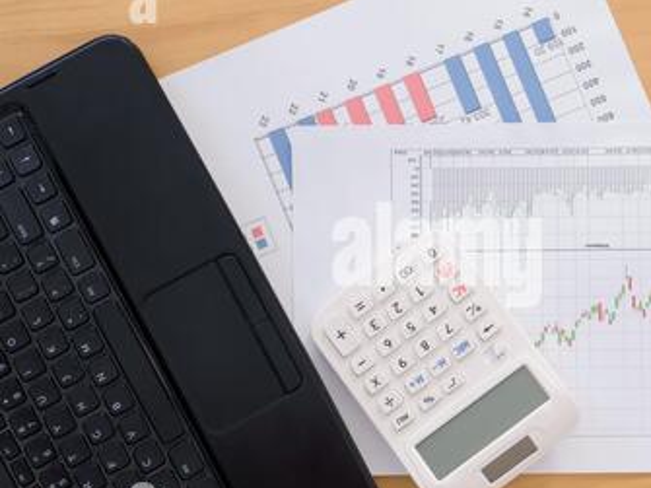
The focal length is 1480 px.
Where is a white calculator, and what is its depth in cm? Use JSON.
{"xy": [445, 378], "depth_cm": 86.3}
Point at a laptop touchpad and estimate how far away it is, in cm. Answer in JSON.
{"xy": [218, 345], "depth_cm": 84.9}
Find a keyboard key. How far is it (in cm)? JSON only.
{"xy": [138, 372], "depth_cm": 83.5}
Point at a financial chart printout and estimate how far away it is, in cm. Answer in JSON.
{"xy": [607, 273], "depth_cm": 88.8}
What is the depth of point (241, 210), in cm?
88.5
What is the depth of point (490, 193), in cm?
89.2
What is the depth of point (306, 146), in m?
0.889
